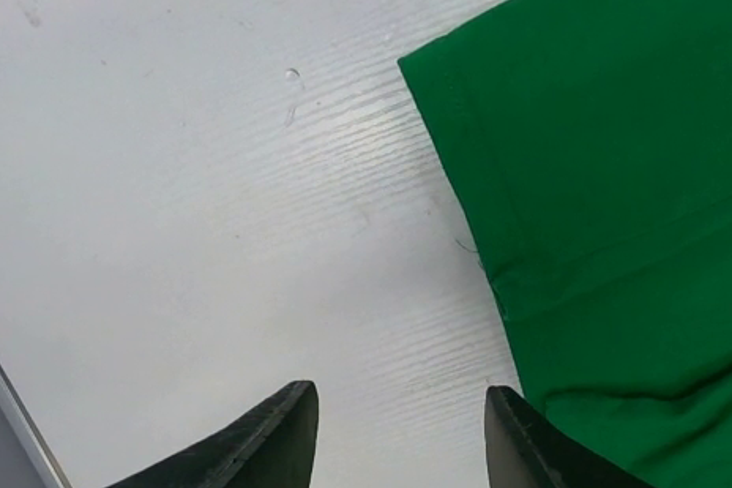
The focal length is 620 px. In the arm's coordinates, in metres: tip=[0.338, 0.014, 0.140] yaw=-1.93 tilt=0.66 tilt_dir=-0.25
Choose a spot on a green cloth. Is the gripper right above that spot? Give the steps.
Green cloth: pixel (683, 135)
Where the gripper would land: (434, 299)
Error right in the image ≈ 0.098 m
Error up in the image ≈ 0.069 m
Image right, in the arm's axes = (cos(yaw), sin(yaw)) = (cos(-1.93), sin(-1.93)) = (-0.352, -0.936)
Image up, in the arm's axes = (-sin(yaw), cos(yaw)) = (0.936, -0.352)
Move = error right × image right + error up × image up = 0.098 × (-0.352, -0.936) + 0.069 × (0.936, -0.352) = (0.030, -0.116) m
New position = tip + move = (0.338, 0.014) + (0.030, -0.116) = (0.368, -0.102) m
Distance to move = √(0.030² + (-0.116)²) = 0.120 m
Lined up (within 0.02 m)? 0.120 ≥ 0.02, so no
